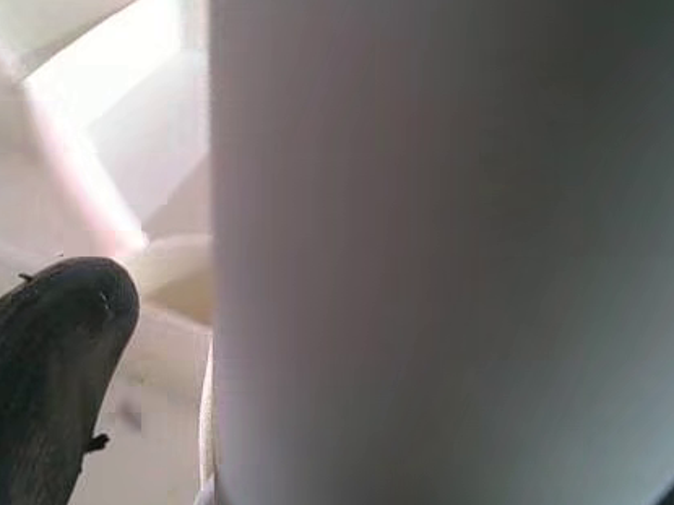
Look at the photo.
**Find the depth of the spot at pixel 432,278. [centimeters] Round it.**
6

**Estimate the camera's range to the spot at pixel 585,218. [centimeters] Round it.**
5

**Is the camera more than 20 cm away from the spot at pixel 46,306? Answer yes or no.**
No

**In the actual world, the spot at pixel 585,218 is how far from the spot at pixel 133,289? [centimeters] Round it.**
6

